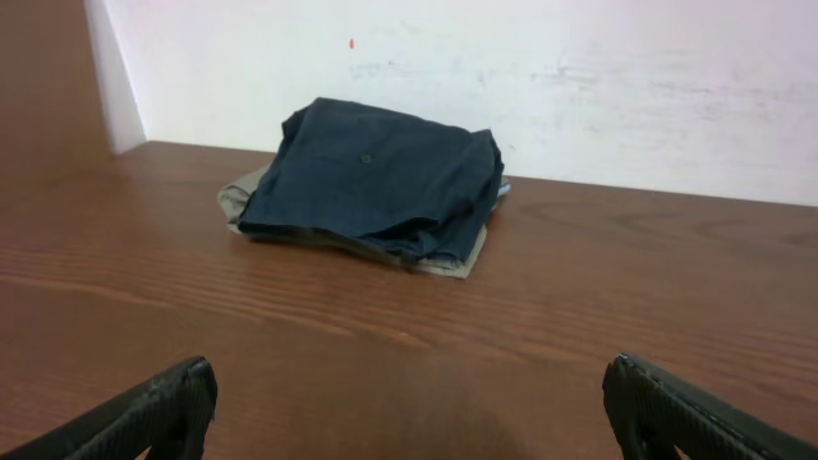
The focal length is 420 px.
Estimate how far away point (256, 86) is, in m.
0.606
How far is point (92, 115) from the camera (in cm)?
59.7
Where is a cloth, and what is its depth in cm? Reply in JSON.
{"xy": [381, 178], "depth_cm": 43.2}
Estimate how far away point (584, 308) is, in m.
0.370
